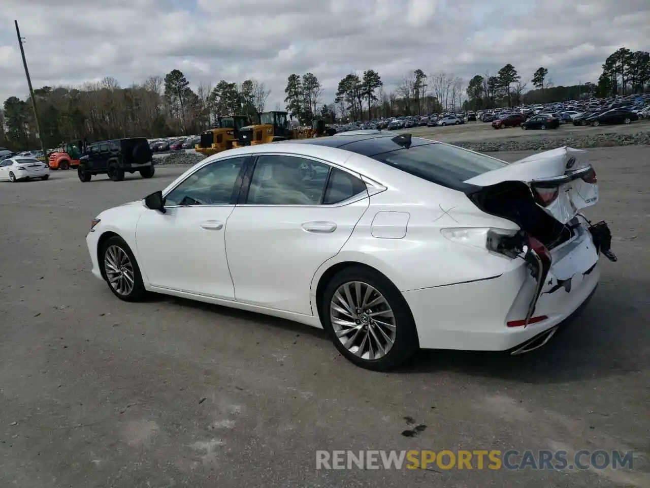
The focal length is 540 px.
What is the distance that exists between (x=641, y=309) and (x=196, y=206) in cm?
401

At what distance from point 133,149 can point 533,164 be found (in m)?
24.5

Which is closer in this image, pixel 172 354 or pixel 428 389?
pixel 428 389

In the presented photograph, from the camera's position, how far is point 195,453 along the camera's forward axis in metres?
3.08

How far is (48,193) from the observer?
2131 centimetres

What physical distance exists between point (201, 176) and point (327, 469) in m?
3.03

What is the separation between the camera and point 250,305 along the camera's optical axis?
4508mm

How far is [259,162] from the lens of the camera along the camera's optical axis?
4543mm

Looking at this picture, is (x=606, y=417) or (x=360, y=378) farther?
(x=360, y=378)

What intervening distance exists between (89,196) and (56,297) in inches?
508

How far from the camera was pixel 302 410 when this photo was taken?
3.45 metres

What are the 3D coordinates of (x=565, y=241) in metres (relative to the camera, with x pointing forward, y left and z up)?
(3.74, -1.67, 0.02)

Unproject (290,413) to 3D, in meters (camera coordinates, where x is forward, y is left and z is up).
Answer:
(3.43, 0.22, -1.08)

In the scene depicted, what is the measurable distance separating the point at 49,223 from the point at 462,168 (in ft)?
36.3

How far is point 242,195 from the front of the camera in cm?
455

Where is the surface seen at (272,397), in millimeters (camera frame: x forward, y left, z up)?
(3650, 354, -1040)

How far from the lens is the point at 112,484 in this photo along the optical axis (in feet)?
9.37

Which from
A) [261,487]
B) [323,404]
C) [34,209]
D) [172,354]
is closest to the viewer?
[261,487]

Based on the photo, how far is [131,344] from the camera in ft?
15.5

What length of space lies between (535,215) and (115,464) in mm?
3064

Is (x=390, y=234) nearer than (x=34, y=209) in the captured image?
Yes

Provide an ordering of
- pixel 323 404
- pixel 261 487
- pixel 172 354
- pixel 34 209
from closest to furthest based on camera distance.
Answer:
1. pixel 261 487
2. pixel 323 404
3. pixel 172 354
4. pixel 34 209

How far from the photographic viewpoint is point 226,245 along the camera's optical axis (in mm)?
4512
